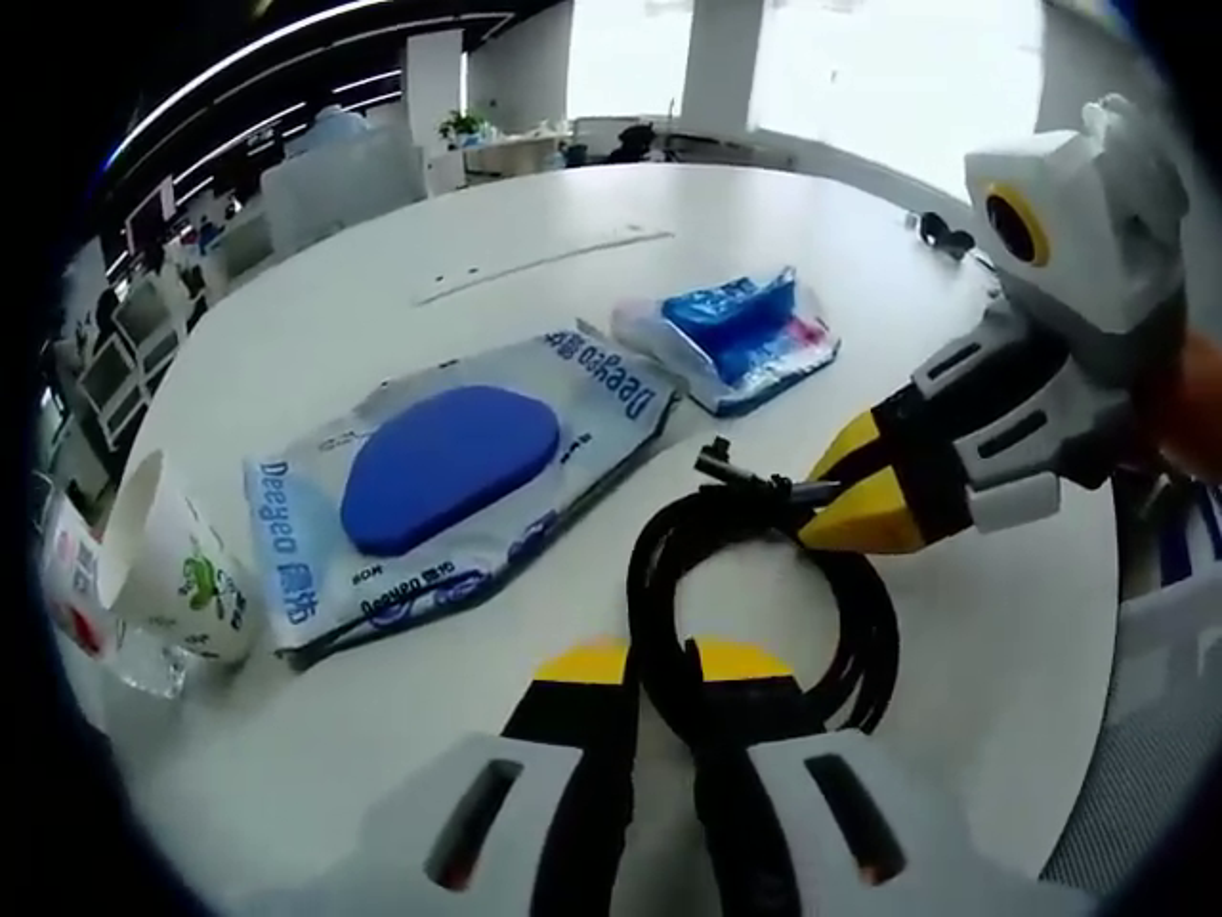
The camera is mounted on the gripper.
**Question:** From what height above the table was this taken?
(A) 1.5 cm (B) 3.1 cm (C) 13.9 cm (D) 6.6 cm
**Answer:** C

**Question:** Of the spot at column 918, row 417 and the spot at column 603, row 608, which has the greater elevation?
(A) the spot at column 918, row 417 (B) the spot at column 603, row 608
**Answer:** A

